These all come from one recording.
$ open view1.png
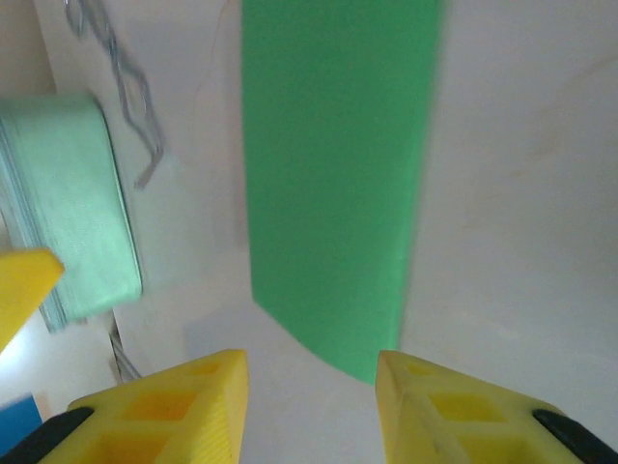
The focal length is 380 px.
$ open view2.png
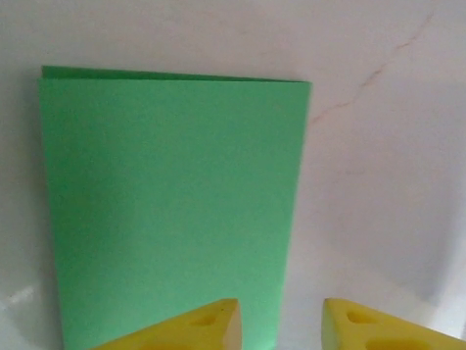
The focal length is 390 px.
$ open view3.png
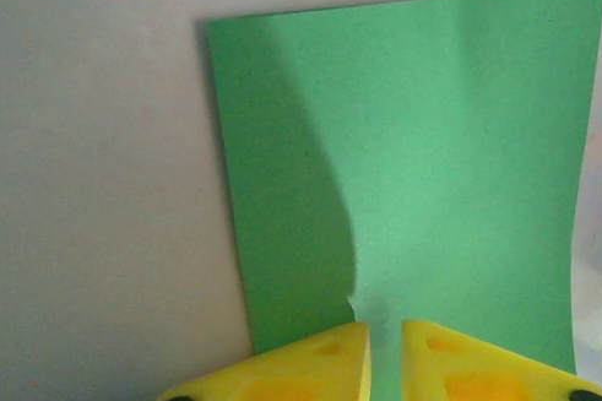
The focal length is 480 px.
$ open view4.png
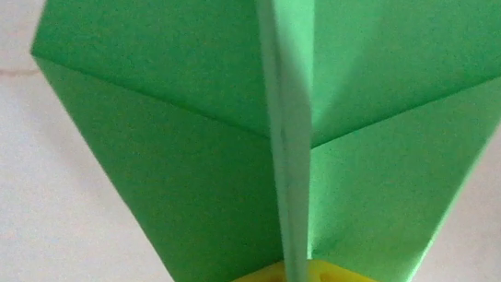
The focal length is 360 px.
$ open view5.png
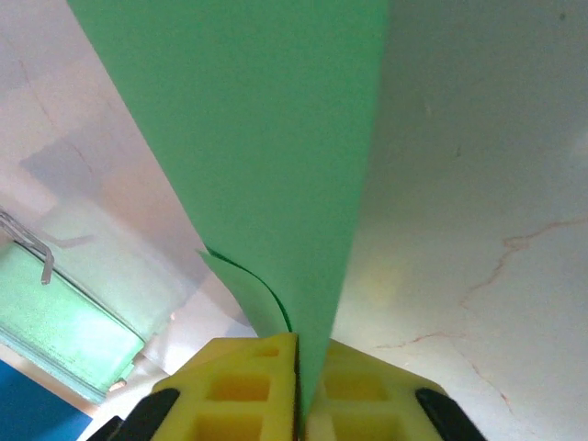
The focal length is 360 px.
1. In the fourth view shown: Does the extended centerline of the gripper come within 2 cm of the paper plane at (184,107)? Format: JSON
{"answer": false}
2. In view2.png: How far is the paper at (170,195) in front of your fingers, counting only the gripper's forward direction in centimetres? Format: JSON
{"answer_cm": 4.6}
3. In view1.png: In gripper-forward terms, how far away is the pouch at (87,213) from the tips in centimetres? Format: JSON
{"answer_cm": 25.6}
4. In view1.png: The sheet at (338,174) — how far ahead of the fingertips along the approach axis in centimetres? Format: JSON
{"answer_cm": 8.0}
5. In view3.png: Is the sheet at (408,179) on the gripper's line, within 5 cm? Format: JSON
{"answer": true}
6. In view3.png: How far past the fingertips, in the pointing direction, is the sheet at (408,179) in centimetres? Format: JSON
{"answer_cm": 0.9}
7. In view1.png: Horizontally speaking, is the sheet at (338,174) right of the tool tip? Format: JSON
{"answer": true}
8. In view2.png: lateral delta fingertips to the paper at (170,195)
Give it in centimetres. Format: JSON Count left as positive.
{"left_cm": 3.7}
